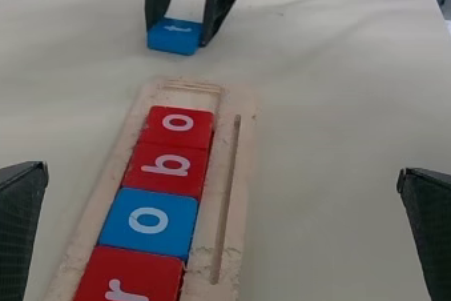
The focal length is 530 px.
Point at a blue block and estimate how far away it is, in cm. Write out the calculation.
Position in the image: (148, 221)
Endpoints: (109, 214), (191, 230)
Span in pixels = √((191 - 109)² + (230 - 214)²) = 84 px
Physical span ≈ 3.3 cm
Depth = focal length × physical span / span in pixels = 530 × 3.3 / 84 = 20.8 cm
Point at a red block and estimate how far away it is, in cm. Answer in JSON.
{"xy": [127, 295], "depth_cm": 17.3}
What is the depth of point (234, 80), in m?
0.324
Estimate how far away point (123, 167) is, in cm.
23.4
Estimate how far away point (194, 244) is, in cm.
20.2
